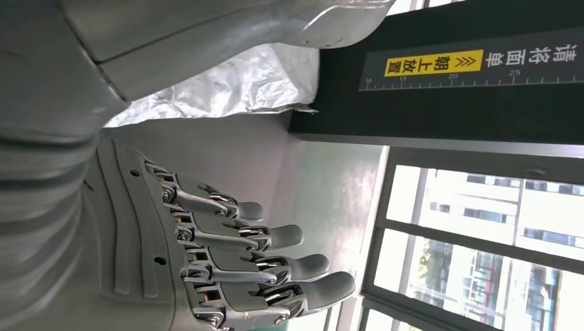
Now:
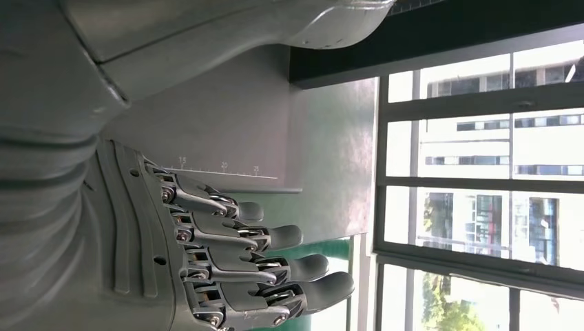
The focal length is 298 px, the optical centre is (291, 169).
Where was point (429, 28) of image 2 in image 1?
[435, 110]
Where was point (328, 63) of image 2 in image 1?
[329, 123]
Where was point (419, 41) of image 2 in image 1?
[424, 121]
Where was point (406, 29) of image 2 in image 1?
[412, 106]
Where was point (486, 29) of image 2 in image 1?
[494, 124]
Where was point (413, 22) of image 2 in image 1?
[420, 100]
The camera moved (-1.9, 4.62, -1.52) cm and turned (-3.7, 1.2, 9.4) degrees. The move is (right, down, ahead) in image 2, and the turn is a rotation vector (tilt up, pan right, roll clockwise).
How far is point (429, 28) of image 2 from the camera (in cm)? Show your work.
Match in image 1: (435, 110)
Lens distortion: small
With the camera's turn undone = (435, 110) rotated by (3.7, -1.2, -9.4) degrees = (417, 68)
Shift in y = 68 - 28 = 40 px
Pixels from centre = 68 - 169 = -101 px
Depth = (focal length × move down - pixels from centre × move ahead) / shift = (298 × 4.62 - (-101) × (-1.52)) / 40 = (1376.76 - 153.52) / 40 = 1223.24 / 40 = 30.6 cm
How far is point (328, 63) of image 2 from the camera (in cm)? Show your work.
Match in image 1: (329, 123)
Lens distortion: small
With the camera's turn undone = (329, 123) rotated by (3.7, -1.2, -9.4) degrees = (313, 98)
Shift in y = 98 - 63 = 35 px
Pixels from centre = 98 - 169 = -71 px
Depth = (focal length × move down - pixels from centre × move ahead) / shift = (298 × 4.62 - (-71) × (-1.52)) / 35 = (1376.76 - 107.92) / 35 = 1268.84 / 35 = 36.3 cm
